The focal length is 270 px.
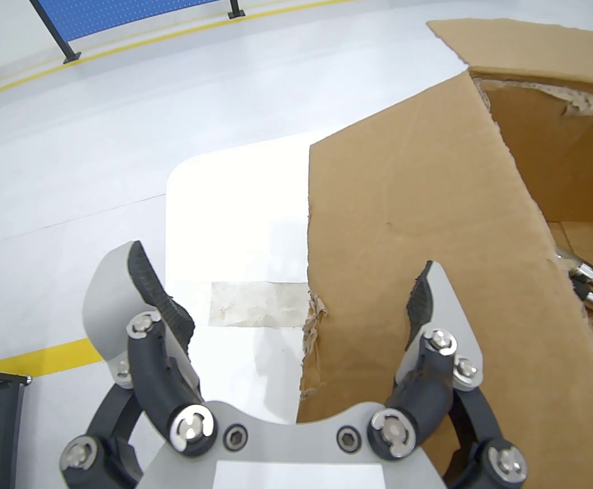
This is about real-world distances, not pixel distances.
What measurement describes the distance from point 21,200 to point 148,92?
95.2cm

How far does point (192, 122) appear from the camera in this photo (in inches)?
57.53

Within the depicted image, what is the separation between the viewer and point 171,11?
2.10 m

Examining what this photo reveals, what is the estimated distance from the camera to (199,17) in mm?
2194

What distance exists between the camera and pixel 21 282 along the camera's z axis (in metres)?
1.03

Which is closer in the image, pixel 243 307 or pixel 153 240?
pixel 243 307

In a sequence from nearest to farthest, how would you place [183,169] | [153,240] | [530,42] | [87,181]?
[530,42] → [183,169] → [153,240] → [87,181]

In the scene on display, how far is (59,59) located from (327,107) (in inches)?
91.03

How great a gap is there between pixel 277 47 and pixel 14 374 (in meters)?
2.26

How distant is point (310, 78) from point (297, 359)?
1.76 m

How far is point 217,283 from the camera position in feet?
0.93

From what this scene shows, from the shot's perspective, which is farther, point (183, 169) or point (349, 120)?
point (349, 120)

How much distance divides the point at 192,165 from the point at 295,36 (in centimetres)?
208.7

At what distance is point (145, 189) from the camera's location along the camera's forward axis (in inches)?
48.56

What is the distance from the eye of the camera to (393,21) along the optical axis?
198.2cm

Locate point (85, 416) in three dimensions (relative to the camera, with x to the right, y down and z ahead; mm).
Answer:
(-677, 549, 781)

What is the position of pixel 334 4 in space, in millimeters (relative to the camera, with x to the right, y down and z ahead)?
(315, -1992, 2189)

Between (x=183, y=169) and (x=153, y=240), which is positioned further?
(x=153, y=240)

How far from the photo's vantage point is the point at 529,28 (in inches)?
9.04

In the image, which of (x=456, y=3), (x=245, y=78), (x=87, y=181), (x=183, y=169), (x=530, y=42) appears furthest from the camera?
(x=456, y=3)

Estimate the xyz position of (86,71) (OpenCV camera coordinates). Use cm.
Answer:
(-155.8, -128.7, 187.0)

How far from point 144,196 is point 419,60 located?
1.81 m

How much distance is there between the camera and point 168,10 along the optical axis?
81.49 inches
